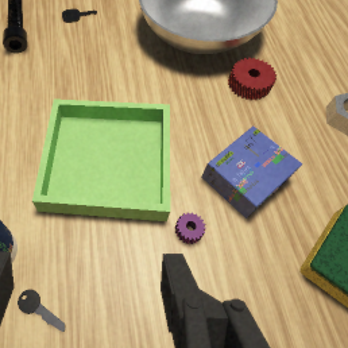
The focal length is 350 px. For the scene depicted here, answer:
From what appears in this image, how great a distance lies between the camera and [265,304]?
32.0 centimetres

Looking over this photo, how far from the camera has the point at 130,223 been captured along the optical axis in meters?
0.331

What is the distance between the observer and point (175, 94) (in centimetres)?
40.8

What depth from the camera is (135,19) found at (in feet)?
1.506

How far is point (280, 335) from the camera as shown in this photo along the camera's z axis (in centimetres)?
31.1

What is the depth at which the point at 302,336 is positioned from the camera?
314 mm
